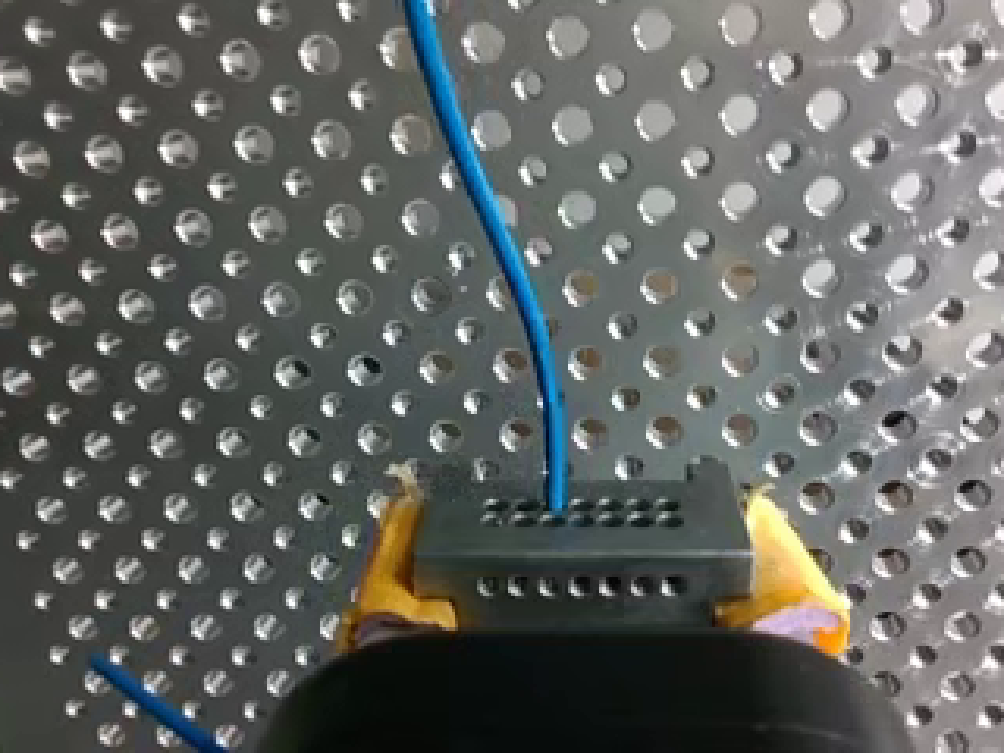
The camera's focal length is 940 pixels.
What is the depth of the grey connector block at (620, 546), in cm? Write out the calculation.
Real size ≈ 4.0 cm
Opposite edges: (414, 551), (747, 543)
Size in pixels = √((747 − 414)² + (551 − 543)²) = 333 px
Distance from the camera = focal length × real size ÷ size in pixels = 940 × 4.0 ÷ 333 = 11.3 cm
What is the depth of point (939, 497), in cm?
25.3
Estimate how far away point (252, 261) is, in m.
0.247
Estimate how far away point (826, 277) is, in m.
0.236
